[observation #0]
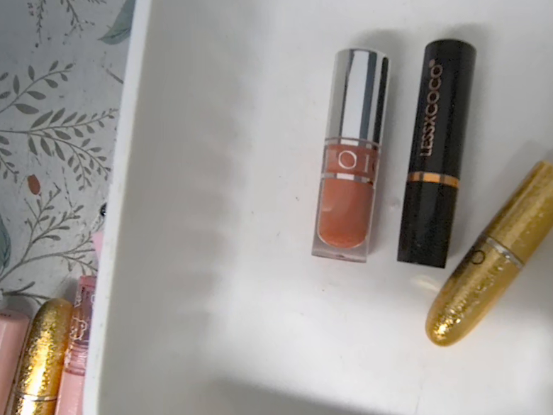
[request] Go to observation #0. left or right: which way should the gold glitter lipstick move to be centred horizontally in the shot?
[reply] right
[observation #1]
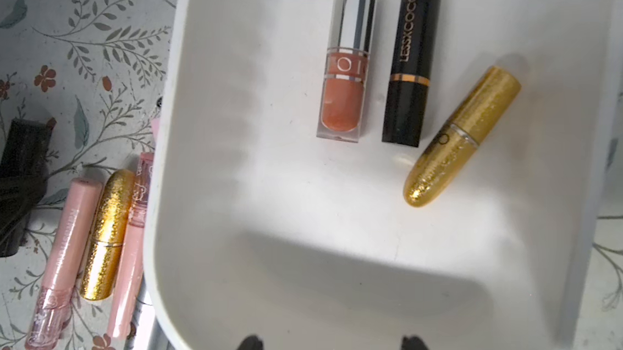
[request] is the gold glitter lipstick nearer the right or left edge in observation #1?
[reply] right
